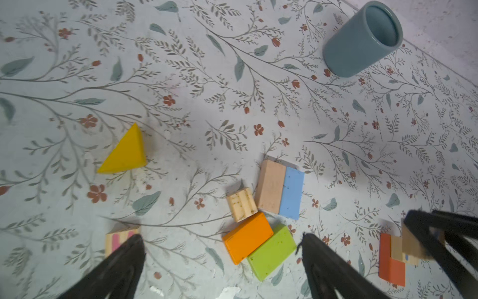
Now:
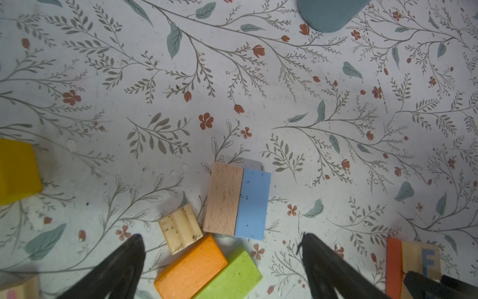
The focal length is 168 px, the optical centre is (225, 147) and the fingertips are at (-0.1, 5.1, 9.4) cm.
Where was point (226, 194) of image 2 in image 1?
[274, 183]
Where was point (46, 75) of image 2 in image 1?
[153, 82]
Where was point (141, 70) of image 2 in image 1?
[216, 87]
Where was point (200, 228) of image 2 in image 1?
[256, 205]
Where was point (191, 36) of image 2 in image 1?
[250, 67]
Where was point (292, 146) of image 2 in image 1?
[317, 156]
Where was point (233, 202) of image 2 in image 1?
[279, 190]
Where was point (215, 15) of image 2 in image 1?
[267, 54]
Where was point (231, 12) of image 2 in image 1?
[278, 54]
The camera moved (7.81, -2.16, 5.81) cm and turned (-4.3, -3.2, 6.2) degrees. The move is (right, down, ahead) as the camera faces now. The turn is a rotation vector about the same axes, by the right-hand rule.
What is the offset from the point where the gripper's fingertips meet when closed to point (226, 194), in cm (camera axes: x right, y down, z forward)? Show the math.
Match in image 1: (274, 183)
Lens distortion: small
Corrected for the turn = (274, 183) rotated by (4.3, 3.2, -6.2) degrees = (287, 165)
Shift in x = 287 − 226 = 61 px
Pixels from centre = 287 − 225 = 62 px
Depth = (focal length × move right − pixels from centre × move ahead) ÷ shift = (168 × 7.81 − 62 × 5.81) ÷ 61 = (1312.08 − 360.22) ÷ 61 = 951.86 ÷ 61 = 15.6 cm
Right of the camera ≈ 0.1 cm
Down from the camera ≈ 4.0 cm
From the fingertips = (right, down, depth) − fingertips = (0.1, 4.0, 15.6) − (-0.1, 5.1, 9.4) = (0.2, -1.1, 6.2) cm
Would the fingertips close on that exact spot? no
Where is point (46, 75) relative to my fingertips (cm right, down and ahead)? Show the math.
Match in image 1: (153, 82)
Lens distortion: small
Corrected for the turn = (153, 82) rotated by (4.3, 3.2, -6.2) degrees = (155, 77)
Shift in x = 155 − 46 = 109 px
Pixels from centre = 155 − 225 = -70 px
Depth = (focal length × move right − pixels from centre × move ahead) ÷ shift = (168 × 7.81 − (-70) × 5.81) ÷ 109 = (1312.08 − (-406.7)) ÷ 109 = 1718.78 ÷ 109 = 15.8 cm
Right of the camera ≈ -16.9 cm
Down from the camera ≈ -6.4 cm
From the fingertips = (right, down, depth) − fingertips = (-16.9, -6.4, 15.8) − (-0.1, 5.1, 9.4) = (-16.8, -11.5, 6.4) cm
Would the fingertips close on that exact spot? no
